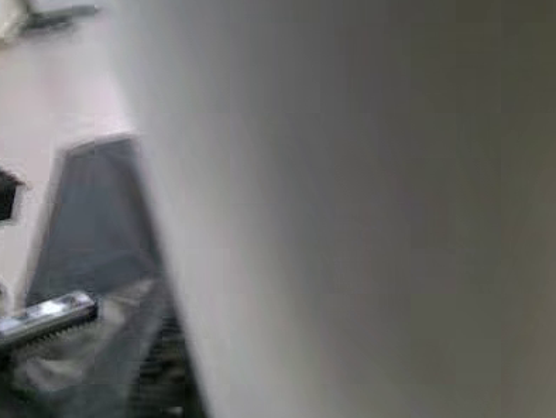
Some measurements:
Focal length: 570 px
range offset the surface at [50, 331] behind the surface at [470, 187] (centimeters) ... 20.2
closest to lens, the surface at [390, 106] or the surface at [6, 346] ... surface at [390, 106]
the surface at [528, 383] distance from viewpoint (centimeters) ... 5.1
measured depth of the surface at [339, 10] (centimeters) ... 3.7
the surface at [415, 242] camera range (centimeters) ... 4.5
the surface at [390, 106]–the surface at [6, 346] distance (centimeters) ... 23.5
